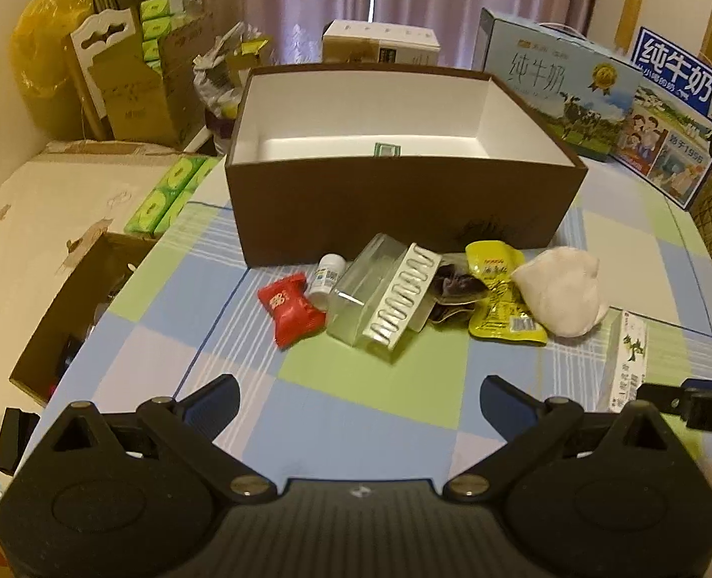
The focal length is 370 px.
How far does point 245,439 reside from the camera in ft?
0.843

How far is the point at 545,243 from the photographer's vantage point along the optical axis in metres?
0.400

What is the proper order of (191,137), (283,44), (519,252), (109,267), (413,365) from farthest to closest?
(283,44), (191,137), (109,267), (519,252), (413,365)

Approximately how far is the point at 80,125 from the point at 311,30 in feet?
3.405

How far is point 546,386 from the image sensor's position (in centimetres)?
29.6

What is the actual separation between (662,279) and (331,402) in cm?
46.6

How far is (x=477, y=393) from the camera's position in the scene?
0.291 meters

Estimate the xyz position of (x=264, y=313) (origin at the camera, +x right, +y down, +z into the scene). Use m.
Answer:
(-0.083, 0.022, 0.330)

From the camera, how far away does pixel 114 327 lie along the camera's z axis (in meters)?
0.307

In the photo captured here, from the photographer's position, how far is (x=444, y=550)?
45 millimetres

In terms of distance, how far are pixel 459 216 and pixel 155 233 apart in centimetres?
57.3

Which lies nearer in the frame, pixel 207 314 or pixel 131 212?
pixel 207 314

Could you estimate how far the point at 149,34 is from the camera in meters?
0.988

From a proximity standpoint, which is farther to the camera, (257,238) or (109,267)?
(109,267)

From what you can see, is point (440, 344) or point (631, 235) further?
point (631, 235)

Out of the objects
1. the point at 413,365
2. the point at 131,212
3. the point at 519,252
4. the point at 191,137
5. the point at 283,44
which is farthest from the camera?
the point at 283,44

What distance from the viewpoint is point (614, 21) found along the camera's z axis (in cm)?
72.9

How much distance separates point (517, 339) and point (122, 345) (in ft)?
1.197

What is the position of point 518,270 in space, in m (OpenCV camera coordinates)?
(0.149, -0.017, 0.322)

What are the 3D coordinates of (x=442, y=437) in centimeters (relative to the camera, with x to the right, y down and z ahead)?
(6.6, 11.4, 26.7)

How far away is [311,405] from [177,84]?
3.672 feet

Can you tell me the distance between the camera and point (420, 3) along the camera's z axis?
1151 mm

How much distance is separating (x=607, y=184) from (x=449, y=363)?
470 millimetres
